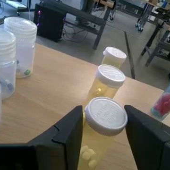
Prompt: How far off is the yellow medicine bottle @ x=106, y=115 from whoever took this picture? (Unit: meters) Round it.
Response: 0.09 metres.

